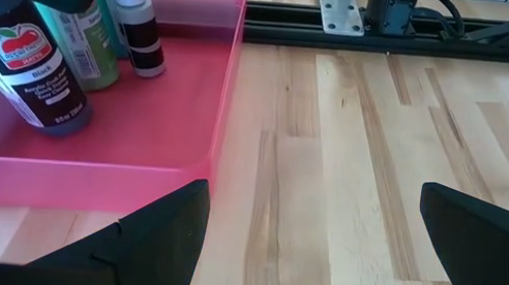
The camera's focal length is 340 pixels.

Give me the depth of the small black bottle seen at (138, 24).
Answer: about 0.318 meters
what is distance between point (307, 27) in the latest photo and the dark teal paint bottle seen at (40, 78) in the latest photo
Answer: about 0.280 meters
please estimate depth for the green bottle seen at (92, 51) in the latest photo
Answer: about 0.311 meters
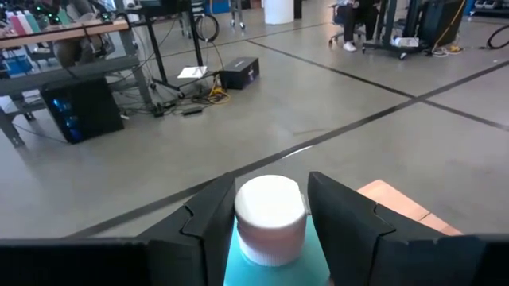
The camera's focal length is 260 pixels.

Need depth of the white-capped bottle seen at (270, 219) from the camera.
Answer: about 0.089 meters
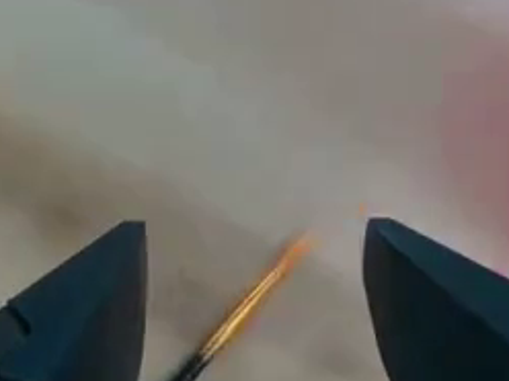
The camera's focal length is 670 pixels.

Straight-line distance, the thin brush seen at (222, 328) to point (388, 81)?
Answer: about 0.076 meters
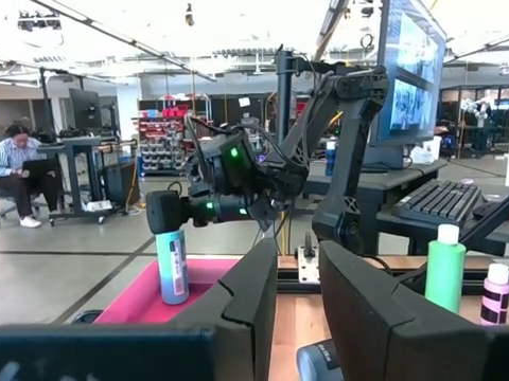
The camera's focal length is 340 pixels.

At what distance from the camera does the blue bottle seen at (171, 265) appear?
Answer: about 0.599 meters
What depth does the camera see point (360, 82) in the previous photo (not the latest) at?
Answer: about 0.166 meters
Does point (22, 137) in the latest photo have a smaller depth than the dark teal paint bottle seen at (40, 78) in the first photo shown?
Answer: no
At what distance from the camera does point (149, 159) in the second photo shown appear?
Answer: about 1.906 meters
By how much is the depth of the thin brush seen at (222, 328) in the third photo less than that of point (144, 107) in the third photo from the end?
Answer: 2.396 meters
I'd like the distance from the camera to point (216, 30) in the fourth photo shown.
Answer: about 5.009 meters
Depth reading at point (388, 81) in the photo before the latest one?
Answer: about 0.167 meters
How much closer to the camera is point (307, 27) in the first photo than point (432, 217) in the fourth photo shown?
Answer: 0.401 meters
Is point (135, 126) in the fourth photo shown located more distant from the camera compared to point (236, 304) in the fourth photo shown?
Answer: yes
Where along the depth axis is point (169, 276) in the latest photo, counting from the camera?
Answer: about 0.605 meters
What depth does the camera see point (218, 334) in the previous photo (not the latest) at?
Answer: about 0.174 meters
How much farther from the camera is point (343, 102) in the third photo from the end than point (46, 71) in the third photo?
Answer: 2.161 meters
